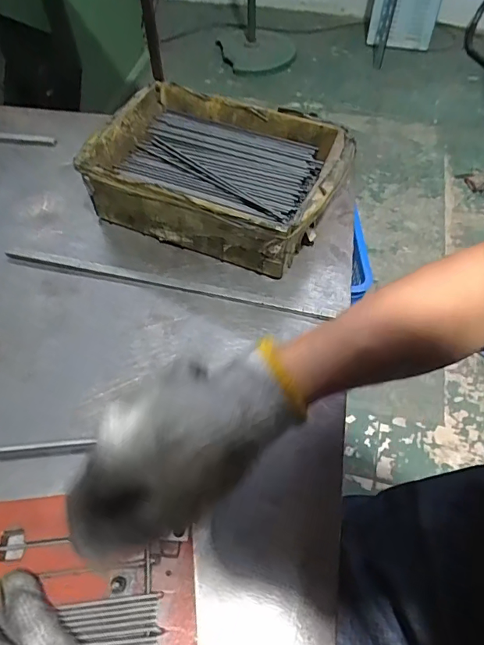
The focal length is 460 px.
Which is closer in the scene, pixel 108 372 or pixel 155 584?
pixel 155 584

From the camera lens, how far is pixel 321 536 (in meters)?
0.341

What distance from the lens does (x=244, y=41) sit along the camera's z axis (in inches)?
86.30

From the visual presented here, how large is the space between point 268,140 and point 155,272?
0.197 metres

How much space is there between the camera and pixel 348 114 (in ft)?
5.798

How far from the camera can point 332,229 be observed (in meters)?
0.508

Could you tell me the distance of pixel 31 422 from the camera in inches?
15.12

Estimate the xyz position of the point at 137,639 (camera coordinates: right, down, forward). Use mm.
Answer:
(-66, 200, 289)

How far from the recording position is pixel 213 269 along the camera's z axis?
477 millimetres

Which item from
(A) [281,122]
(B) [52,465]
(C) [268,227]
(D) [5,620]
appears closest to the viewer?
(D) [5,620]

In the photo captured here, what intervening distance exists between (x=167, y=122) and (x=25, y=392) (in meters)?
0.342

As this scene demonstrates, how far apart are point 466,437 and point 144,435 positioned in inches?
42.27

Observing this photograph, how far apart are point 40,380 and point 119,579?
183 millimetres

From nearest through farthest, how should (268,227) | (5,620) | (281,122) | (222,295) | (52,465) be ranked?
(5,620) < (52,465) < (268,227) < (222,295) < (281,122)

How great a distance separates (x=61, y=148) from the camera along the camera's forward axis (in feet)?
1.976

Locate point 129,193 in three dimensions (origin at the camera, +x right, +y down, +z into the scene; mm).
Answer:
(-110, -126, 449)

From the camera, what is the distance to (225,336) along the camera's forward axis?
0.431 metres

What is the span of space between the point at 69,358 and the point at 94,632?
0.216 meters

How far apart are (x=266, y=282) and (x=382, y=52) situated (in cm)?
214.3

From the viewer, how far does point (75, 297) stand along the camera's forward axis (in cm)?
45.5

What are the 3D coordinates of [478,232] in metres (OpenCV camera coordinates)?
(0.755, -0.288, 1.471)

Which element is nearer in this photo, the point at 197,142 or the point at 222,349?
the point at 222,349

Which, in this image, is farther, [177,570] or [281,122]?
[281,122]
